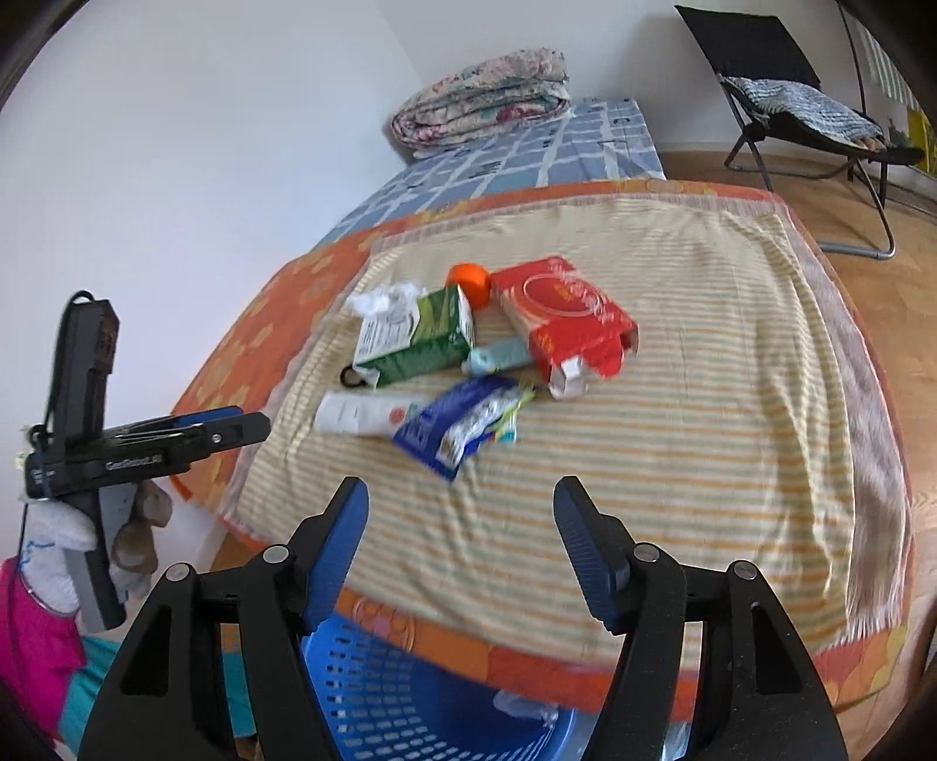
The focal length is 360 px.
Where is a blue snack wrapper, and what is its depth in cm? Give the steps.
Position in the image: (476, 410)
Edges: (415, 458), (525, 385)
Size in the image = √((525 - 415)² + (458 - 385)²) = 132 px
True size ≈ 9.6 cm
Distance from the camera = focal length × true size / size in the image = 360 × 9.6 / 132 = 26.2 cm
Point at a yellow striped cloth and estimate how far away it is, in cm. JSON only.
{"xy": [717, 445], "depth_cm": 18.6}
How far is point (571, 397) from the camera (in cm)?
25.2
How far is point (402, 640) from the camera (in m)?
0.194
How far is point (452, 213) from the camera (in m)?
0.598
